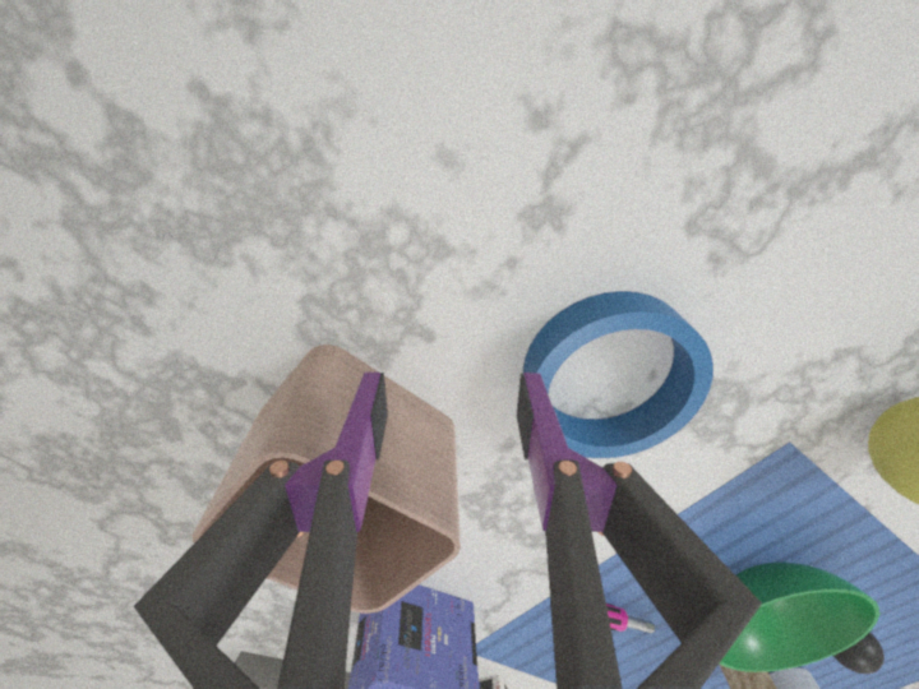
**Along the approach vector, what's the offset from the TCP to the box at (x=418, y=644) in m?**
approx. 0.020 m

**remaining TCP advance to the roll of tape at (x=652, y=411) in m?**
approx. 0.061 m

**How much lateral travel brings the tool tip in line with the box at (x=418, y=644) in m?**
0.027 m to the left

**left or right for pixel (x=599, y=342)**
right

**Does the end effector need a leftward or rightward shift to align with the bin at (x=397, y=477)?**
left

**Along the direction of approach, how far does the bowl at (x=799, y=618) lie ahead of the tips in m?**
approx. 0.056 m

